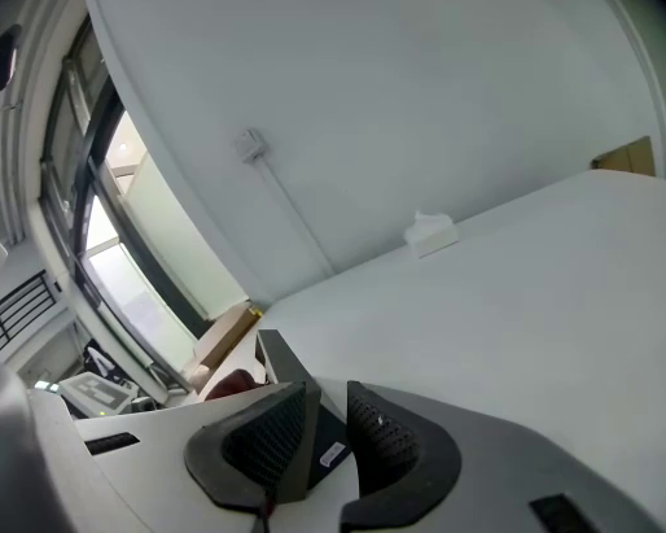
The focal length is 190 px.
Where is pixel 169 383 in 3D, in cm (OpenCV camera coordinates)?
(-286.6, 198.7, 239.4)

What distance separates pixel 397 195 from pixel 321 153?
0.814 feet

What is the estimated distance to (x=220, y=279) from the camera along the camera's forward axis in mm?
1243

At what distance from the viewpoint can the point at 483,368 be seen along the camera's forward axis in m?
0.149

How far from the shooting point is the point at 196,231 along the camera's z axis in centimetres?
112.4

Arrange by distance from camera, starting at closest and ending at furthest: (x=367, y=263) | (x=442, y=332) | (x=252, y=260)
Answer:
(x=442, y=332), (x=367, y=263), (x=252, y=260)

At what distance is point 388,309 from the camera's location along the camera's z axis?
32.9 cm

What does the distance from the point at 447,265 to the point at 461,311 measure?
0.134m

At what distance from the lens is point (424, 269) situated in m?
0.377

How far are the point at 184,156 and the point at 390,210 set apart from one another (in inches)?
30.28

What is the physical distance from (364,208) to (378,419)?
56.8 cm

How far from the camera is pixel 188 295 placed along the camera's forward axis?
1346 millimetres

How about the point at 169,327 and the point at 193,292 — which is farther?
the point at 169,327

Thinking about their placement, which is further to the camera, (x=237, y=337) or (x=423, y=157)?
(x=237, y=337)

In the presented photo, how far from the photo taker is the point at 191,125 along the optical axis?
53.5 cm

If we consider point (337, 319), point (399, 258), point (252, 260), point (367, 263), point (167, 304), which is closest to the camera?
point (337, 319)

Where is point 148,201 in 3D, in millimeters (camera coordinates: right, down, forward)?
(-1363, -525, 1093)

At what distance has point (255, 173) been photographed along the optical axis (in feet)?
1.933

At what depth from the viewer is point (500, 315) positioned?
0.186m

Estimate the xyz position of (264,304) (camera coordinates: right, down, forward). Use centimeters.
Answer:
(-28.5, 15.5, 77.7)

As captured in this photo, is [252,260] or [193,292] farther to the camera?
[193,292]

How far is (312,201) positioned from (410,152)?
31.7 cm

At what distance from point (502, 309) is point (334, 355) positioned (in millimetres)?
244
